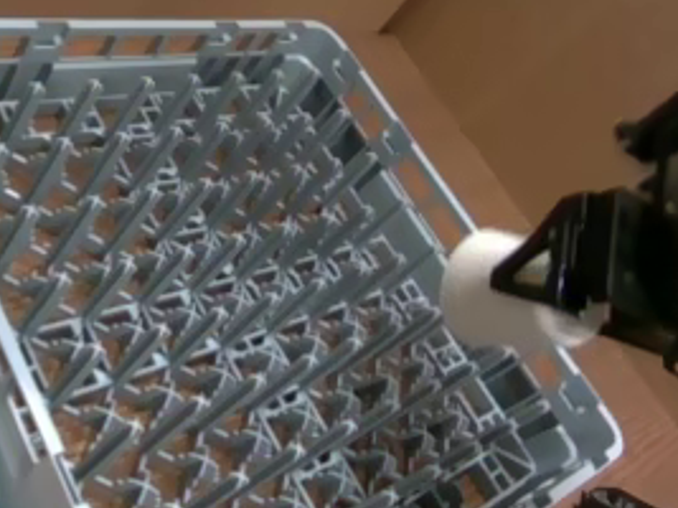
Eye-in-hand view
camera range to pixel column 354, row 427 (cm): 68.0
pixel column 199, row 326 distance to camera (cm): 63.7
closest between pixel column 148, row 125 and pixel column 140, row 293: pixel column 140, row 293
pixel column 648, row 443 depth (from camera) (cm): 97.1
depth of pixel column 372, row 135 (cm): 85.8
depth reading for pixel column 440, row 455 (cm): 73.3
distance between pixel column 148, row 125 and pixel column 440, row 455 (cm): 38.5
